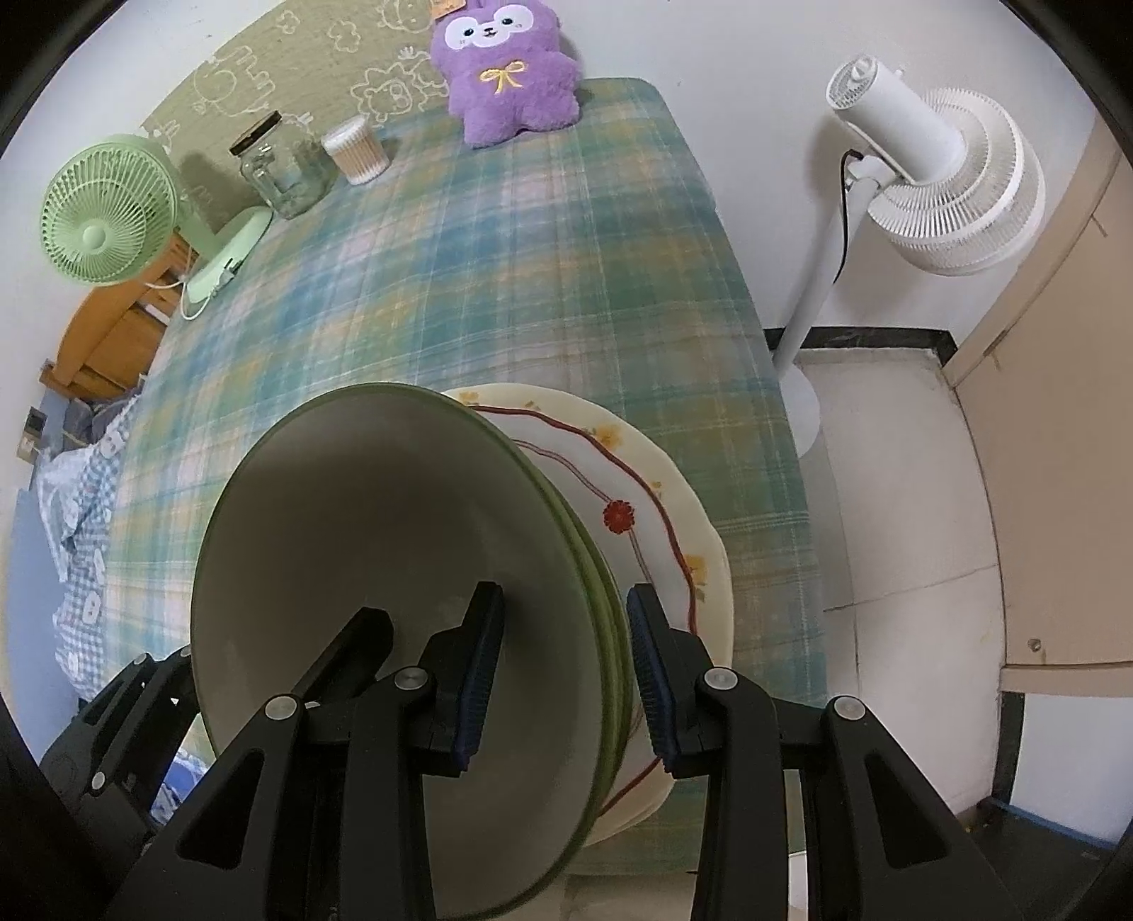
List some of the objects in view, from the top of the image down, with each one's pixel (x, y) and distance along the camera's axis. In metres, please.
1. cotton swab container: [357, 151]; 0.328 m
2. white floral plate: [646, 522]; 0.151 m

